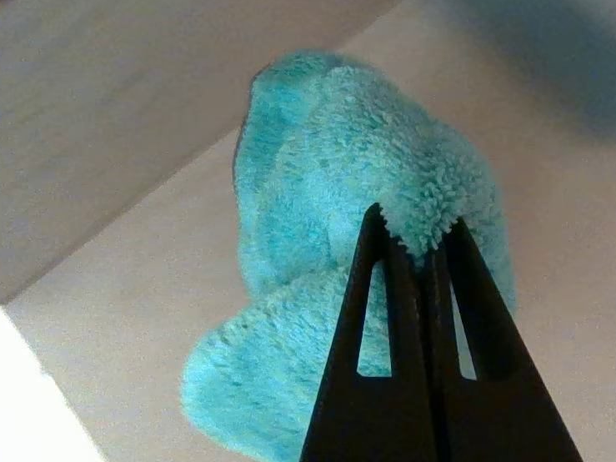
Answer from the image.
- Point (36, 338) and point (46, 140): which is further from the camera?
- Point (36, 338).
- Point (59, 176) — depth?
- Point (59, 176) sits about 10.0 inches away.
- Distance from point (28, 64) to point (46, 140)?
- About 1.6 inches.
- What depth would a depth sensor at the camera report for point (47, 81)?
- About 8.2 inches from the camera.
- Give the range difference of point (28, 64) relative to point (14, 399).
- Estimated -4.0 inches.
